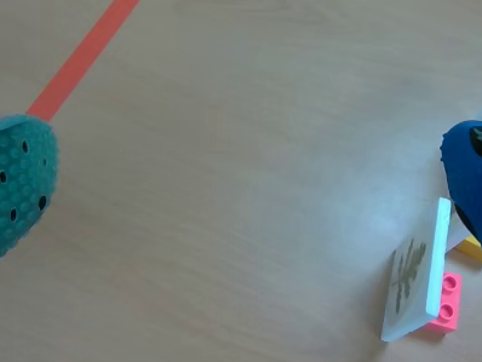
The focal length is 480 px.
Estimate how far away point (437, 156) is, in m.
0.34
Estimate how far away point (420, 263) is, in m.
0.23
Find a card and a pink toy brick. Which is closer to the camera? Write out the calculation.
Card: at (420, 256), depth ~ 23.1 cm
Pink toy brick: at (445, 325), depth ~ 27.0 cm
Depths: 23.1 < 27.0
Answer: card
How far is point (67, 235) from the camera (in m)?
0.30
